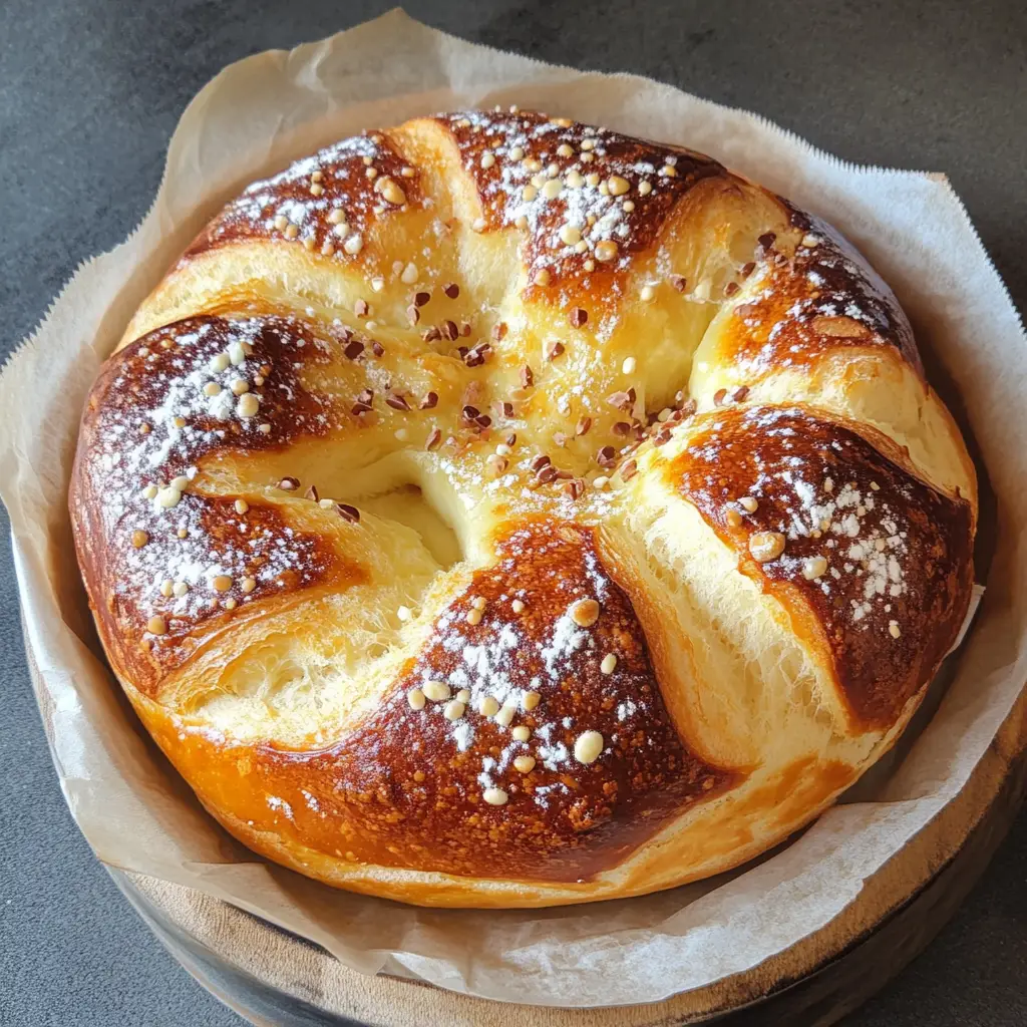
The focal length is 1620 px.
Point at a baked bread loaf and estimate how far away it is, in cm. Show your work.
Position in the image: (520, 517)
Endpoints: (70, 498), (970, 536)
Span in the image = √((970 − 70)² + (536 − 498)²) = 901 px
Physical span ≈ 22.5 cm
Depth = focal length × physical span ÷ span in the image = 1620 × 22.5 ÷ 901 = 40.5 cm
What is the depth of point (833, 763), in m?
0.40
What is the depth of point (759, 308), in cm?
42.9
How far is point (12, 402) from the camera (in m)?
0.46
